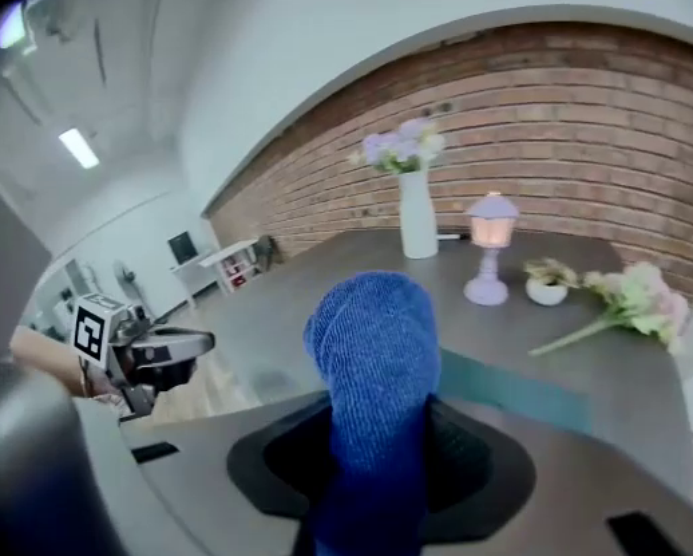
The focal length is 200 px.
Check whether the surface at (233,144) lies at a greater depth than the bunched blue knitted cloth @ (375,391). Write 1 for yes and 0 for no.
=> 1
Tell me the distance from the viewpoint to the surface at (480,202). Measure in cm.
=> 26.7 centimeters
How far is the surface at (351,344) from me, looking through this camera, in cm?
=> 9.2 centimeters
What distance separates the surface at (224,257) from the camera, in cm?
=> 209.2 centimeters
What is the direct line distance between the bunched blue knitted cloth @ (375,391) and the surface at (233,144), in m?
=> 1.879 meters
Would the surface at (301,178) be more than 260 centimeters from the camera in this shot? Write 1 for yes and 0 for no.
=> 0
